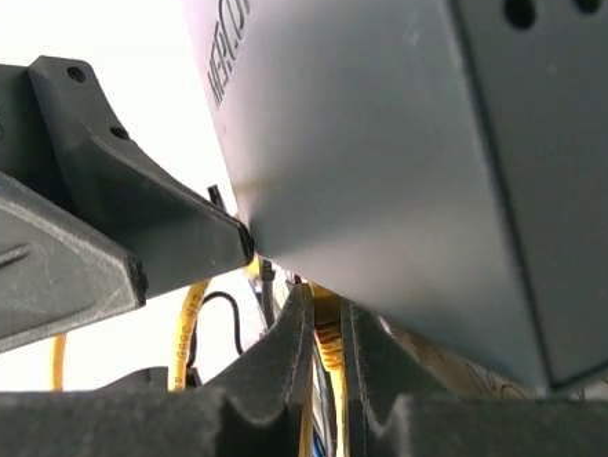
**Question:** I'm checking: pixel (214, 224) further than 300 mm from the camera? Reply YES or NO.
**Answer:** NO

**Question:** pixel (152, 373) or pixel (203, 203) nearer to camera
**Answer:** pixel (203, 203)

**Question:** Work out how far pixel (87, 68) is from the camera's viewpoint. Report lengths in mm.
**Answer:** approx. 220 mm

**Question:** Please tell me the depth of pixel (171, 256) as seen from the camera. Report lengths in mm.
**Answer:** approx. 180 mm

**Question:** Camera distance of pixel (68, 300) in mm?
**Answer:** approx. 140 mm

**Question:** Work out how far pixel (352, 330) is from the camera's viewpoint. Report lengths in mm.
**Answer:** approx. 108 mm

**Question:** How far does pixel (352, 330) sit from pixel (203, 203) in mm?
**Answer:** approx. 80 mm

